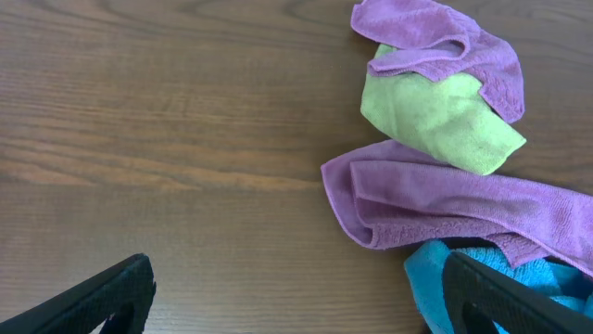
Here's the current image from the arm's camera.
Please state the horizontal and vertical adjustment that aligns the gripper's axis with the blue cloth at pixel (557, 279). (Unit: centimeters) Number only. Use signs: + is right and down. [+25.8, +15.3]
Along the direction of approach, how far does the blue cloth lie ahead of the tips? (Unit: centimeters) Number only. 15.0
